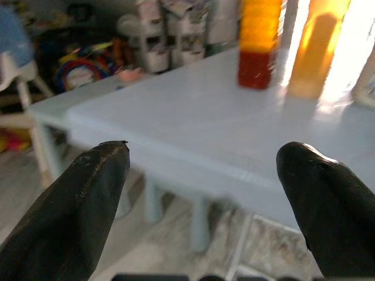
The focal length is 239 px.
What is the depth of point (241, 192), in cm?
20.8
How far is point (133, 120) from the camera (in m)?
0.306
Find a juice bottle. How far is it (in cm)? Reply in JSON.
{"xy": [258, 41], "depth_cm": 37.0}
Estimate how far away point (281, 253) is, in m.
0.926
